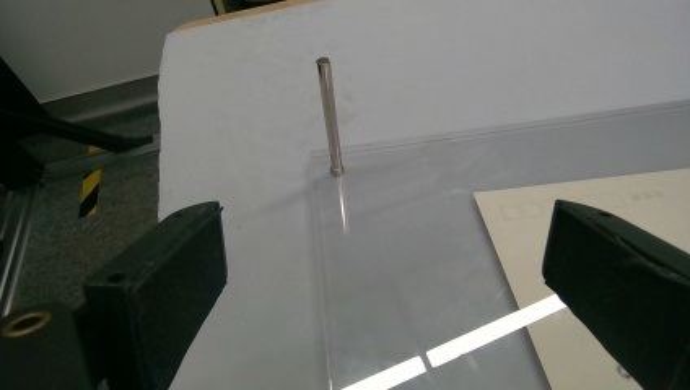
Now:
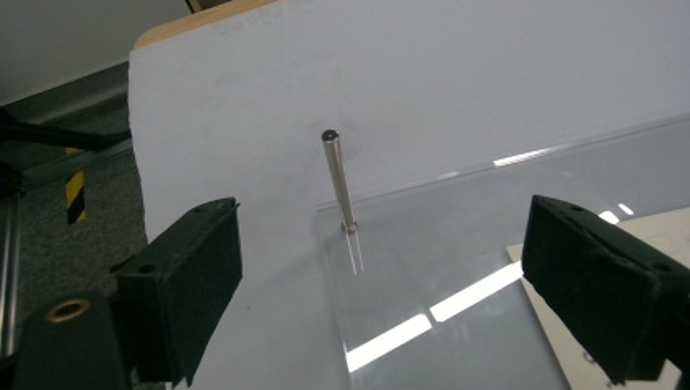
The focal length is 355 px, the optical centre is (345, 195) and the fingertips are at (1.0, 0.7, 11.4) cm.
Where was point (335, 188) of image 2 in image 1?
[326, 121]
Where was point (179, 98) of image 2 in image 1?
[203, 70]
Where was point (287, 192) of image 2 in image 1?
[286, 143]
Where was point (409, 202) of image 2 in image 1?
[394, 156]
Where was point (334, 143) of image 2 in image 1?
[325, 66]
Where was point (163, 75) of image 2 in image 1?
[192, 53]
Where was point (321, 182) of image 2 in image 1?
[318, 137]
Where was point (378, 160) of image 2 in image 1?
[371, 123]
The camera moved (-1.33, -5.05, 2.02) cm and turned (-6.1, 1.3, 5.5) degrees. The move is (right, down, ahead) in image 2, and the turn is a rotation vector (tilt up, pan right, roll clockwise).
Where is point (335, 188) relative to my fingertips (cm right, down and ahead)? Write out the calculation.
In image 1: (326, 121)
Lens distortion: small
Corrected for the turn = (326, 121) rotated by (6.1, -1.3, -5.5) degrees = (308, 83)
Disparity in y = 83 − 188 = -105 px
Pixels from centre = 83 − 195 = -112 px
Depth = (focal length × move down − pixels from centre × move ahead) ÷ disparity = (355 × (-5.05) − (-112) × 2.02) ÷ (-105) = (-1792.75 − (-226.24)) ÷ (-105) = -1566.51 ÷ (-105) = 14.9 cm
Right of the camera = (x − centre x) × depth ÷ focal length = (335 − 345) × 14.9 ÷ 355 = -0.4 cm
Down from the camera = (y − centre y) × depth ÷ focal length = (188 − 195) × 14.9 ÷ 355 = -0.3 cm
From the fingertips = (right, down, depth) − fingertips = (-0.4, -0.3, 14.9) − (1.0, 0.7, 11.4) = (-1.4, -1.0, 3.5) cm
If I closed now, would that point be between the fingertips? no
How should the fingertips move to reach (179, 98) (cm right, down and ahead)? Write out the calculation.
In image 1: (203, 70)
Lens distortion: small
Corrected for the turn = (203, 70) rotated by (6.1, -1.3, -5.5) degrees = (173, 40)
Disparity in y = 40 − 98 = -58 px
Pixels from centre = 40 − 195 = -155 px
Depth = (focal length × move down − pixels from centre × move ahead) ÷ disparity = (355 × (-5.05) − (-155) × 2.02) ÷ (-58) = (-1792.75 − (-313.1)) ÷ (-58) = -1479.65 ÷ (-58) = 25.5 cm
Right of the camera = (x − centre x) × depth ÷ focal length = (179 − 345) × 25.5 ÷ 355 = -11.9 cm
Down from the camera = (y − centre y) × depth ÷ focal length = (98 − 195) × 25.5 ÷ 355 = -7.0 cm
From the fingertips = (right, down, depth) − fingertips = (-11.9, -7.0, 25.5) − (1.0, 0.7, 11.4) = (-12.9, -7.7, 14.1) cm
If I closed now, would that point be between the fingertips? no
